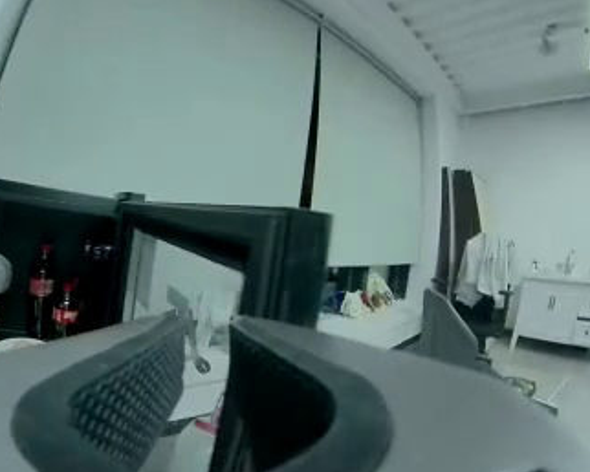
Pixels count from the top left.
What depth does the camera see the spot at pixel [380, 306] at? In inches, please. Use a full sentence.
The spot at pixel [380, 306] lies at roughly 99.8 in from the camera.

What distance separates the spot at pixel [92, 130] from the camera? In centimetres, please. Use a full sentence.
The spot at pixel [92, 130] is at a depth of 84.7 cm.

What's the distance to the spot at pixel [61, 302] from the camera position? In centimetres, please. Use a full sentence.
The z-distance from the camera to the spot at pixel [61, 302] is 49.5 cm.

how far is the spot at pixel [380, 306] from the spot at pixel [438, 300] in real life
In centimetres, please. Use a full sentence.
The estimated distance from the spot at pixel [380, 306] to the spot at pixel [438, 300] is 127.2 cm.

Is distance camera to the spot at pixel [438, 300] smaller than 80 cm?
Nope

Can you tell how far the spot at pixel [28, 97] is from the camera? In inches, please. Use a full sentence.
The distance between the lens and the spot at pixel [28, 97] is 24.7 in.

